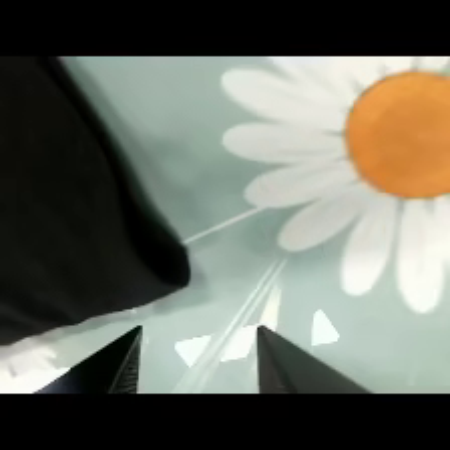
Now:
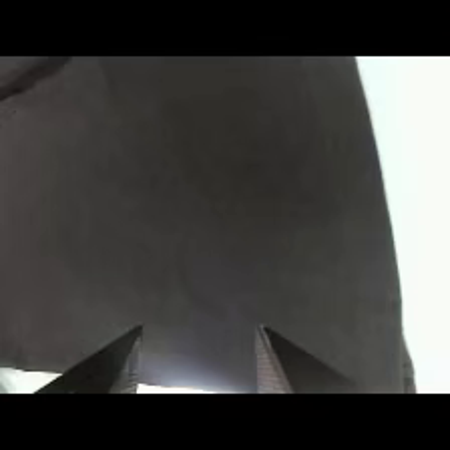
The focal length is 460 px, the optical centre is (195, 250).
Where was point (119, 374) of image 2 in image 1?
on the gripper
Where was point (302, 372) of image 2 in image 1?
on the gripper
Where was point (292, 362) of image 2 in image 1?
on the gripper
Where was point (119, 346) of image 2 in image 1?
on the gripper
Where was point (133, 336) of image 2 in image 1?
on the gripper
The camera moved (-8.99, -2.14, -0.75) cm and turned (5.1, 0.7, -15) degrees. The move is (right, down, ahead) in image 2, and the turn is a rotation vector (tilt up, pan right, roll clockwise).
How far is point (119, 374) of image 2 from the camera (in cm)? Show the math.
Same point in image 1: it moves with the camera, so can't triangulate
Depth ≈ 15.3 cm
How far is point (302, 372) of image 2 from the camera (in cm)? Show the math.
Same point in image 1: it moves with the camera, so can't triangulate
Depth ≈ 14.7 cm
